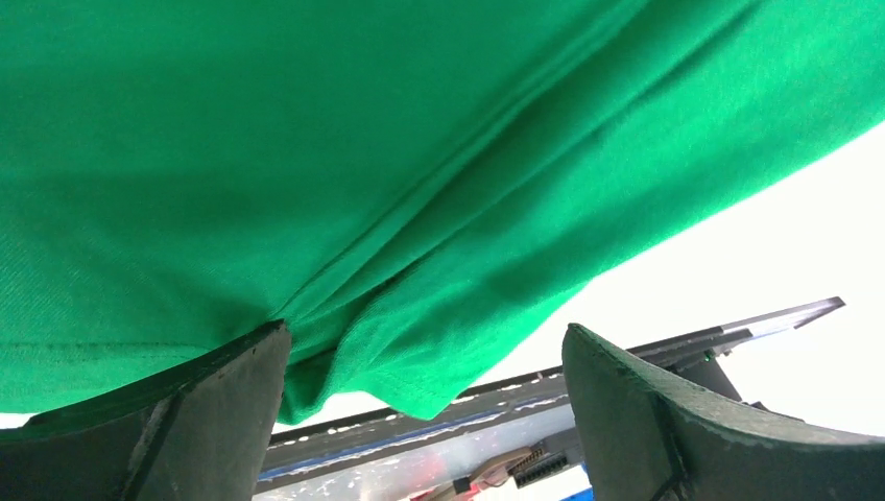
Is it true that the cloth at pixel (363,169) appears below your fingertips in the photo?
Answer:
no
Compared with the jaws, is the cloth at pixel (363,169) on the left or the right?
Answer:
left
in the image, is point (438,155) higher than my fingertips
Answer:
yes
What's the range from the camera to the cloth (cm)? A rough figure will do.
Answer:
around 10 cm
